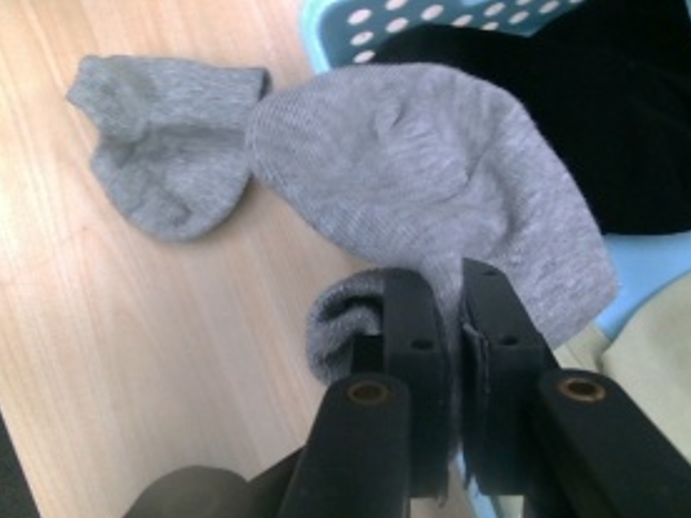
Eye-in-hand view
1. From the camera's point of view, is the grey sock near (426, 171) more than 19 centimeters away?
no
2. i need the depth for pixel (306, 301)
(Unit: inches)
10.5 inches
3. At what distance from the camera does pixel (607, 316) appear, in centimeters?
25.2 centimeters
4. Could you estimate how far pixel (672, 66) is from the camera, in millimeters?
244 millimeters
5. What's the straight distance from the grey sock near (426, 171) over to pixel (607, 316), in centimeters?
17.6 centimeters
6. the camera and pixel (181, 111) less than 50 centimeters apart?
yes
